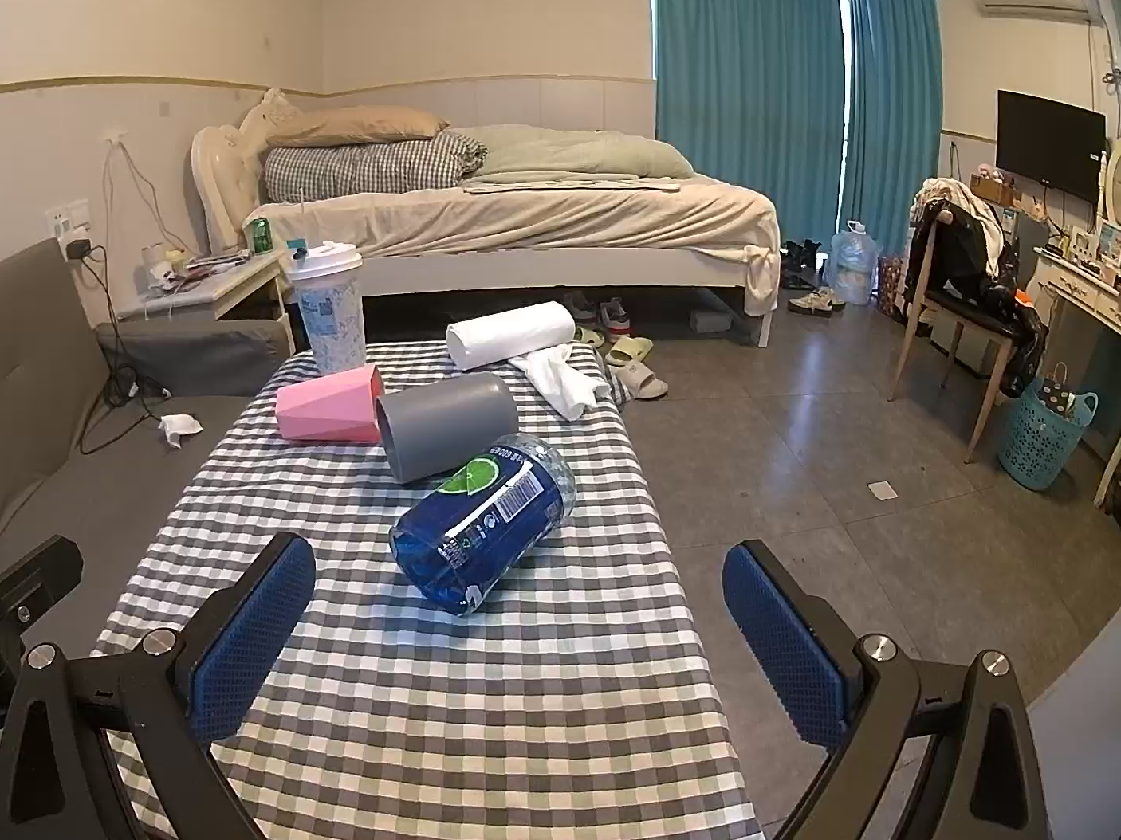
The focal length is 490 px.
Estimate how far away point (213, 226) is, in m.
1.476
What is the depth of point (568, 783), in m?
0.177
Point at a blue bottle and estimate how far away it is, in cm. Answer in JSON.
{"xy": [481, 520], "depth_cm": 26.1}
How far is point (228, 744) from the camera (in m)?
0.177
